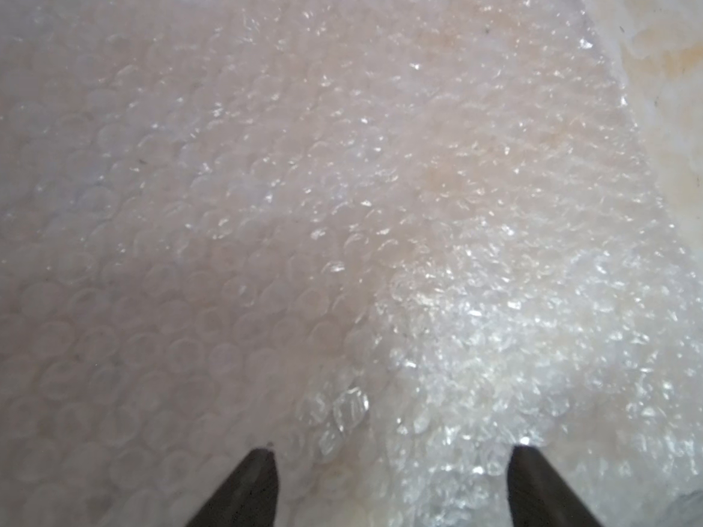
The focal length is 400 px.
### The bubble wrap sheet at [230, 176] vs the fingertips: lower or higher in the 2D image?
higher

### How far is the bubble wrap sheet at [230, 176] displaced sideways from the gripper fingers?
50 millimetres left

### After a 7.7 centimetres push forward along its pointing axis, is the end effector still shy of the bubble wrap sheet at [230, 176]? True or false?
false

